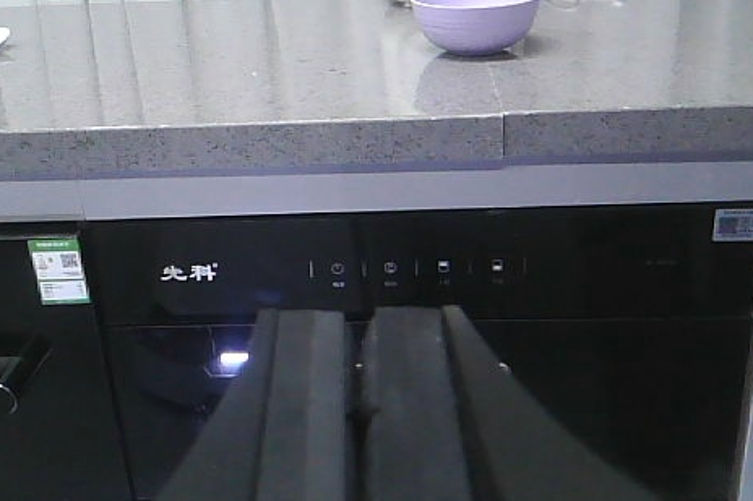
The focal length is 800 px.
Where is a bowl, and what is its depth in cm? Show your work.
Position in the image: (468, 18)
Edges: (418, 23), (534, 17)
Size in the image = sqrt((534 - 418)**2 + (23 - 17)**2) = 116 px
Physical size ~ 11.4 cm
Distance from the camera = focal length * physical size / size in the image = 800 * 11.4 / 116 = 78.6 cm
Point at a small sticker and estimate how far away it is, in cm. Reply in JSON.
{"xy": [735, 224], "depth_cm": 68.5}
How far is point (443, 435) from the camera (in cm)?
8.7
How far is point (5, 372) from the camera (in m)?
0.75
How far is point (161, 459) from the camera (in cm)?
81.0
